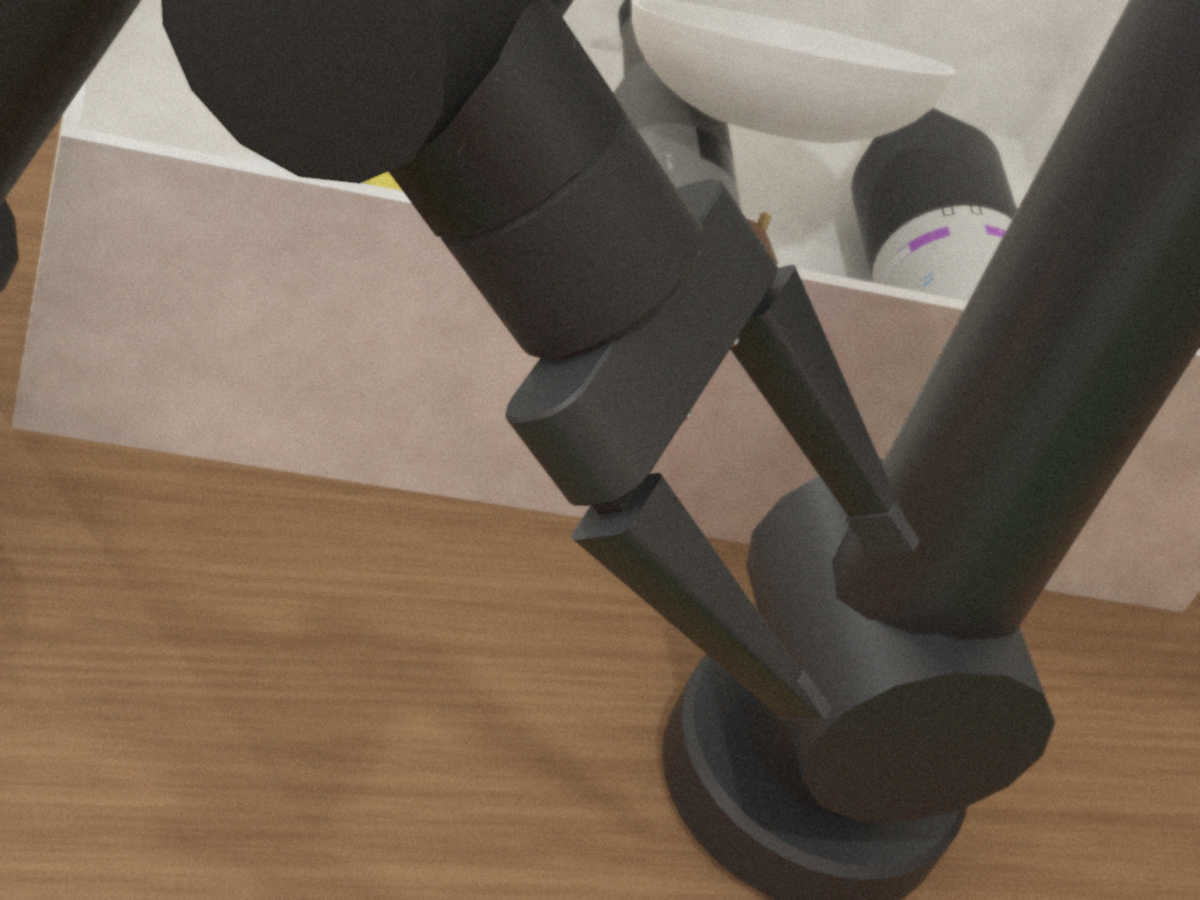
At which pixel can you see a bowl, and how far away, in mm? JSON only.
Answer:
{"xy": [785, 75], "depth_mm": 1038}

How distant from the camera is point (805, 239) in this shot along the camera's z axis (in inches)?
49.19

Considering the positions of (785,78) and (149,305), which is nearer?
(149,305)

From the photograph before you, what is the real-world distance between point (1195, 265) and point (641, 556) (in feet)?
0.707

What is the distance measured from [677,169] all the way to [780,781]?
34.2 cm

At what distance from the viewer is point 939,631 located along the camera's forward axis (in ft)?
2.724

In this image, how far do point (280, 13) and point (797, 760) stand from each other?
1.488ft

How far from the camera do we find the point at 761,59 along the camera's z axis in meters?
1.036

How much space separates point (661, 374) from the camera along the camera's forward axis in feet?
2.069

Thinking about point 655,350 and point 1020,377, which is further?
point 1020,377

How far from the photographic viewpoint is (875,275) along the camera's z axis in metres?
1.188

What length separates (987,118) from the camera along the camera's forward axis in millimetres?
1382

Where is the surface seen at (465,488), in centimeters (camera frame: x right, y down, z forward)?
(-6.4, 1.8, 102.0)

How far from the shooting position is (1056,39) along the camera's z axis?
134.1cm

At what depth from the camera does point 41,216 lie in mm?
1071

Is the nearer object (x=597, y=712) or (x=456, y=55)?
(x=456, y=55)

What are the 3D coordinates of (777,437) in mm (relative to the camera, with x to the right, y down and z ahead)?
(83, -6, 1010)

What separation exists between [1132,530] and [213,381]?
1.510 feet
